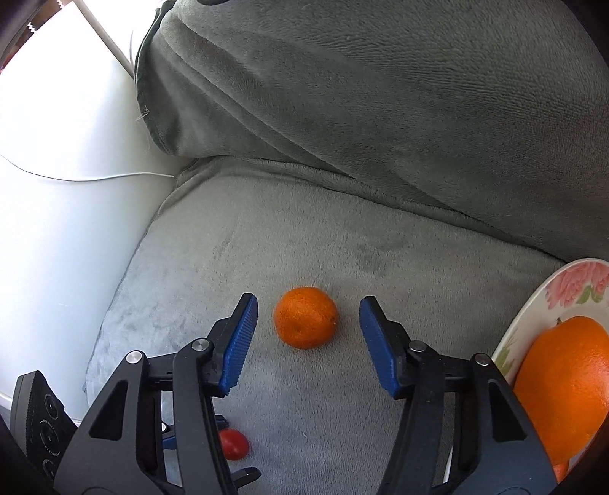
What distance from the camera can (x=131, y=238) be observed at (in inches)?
10.84

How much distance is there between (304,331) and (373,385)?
0.172ft

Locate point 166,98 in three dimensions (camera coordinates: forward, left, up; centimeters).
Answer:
(18.4, 14.9, 15.2)

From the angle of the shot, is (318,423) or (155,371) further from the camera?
(318,423)

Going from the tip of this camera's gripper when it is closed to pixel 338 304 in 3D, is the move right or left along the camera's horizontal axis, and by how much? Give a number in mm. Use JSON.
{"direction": "right", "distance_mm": 19}

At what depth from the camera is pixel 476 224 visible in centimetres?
12.7

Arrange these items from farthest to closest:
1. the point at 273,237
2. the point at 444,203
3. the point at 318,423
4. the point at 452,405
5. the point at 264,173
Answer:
the point at 264,173 → the point at 273,237 → the point at 444,203 → the point at 318,423 → the point at 452,405

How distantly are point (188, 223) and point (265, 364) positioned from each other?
184 mm

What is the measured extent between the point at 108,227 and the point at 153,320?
0.524 ft

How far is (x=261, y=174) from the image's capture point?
0.776ft

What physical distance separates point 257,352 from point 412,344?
0.111 meters

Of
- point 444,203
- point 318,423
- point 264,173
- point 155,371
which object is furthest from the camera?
point 264,173

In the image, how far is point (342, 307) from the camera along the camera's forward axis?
14.1 centimetres

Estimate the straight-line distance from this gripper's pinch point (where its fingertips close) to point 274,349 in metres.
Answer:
0.044

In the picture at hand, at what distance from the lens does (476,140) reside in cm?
7.8

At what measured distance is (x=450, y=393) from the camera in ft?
0.296

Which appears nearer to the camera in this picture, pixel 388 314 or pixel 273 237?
pixel 388 314

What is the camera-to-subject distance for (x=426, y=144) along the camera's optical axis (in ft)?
0.344

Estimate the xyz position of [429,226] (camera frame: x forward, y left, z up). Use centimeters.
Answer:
(14.3, -8.4, 0.9)

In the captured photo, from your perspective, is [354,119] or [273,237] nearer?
[354,119]

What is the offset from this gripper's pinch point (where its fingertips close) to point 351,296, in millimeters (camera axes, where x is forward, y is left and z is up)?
(13, -27, 1)

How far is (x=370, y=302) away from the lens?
102 millimetres

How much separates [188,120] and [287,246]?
6.89 inches

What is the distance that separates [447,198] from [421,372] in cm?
11.2

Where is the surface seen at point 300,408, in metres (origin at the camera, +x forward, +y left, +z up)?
(0.117, 0.003, -0.103)

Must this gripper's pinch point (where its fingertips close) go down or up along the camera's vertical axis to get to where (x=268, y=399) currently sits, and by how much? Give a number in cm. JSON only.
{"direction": "down", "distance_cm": 6.7}

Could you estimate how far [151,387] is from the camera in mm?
56
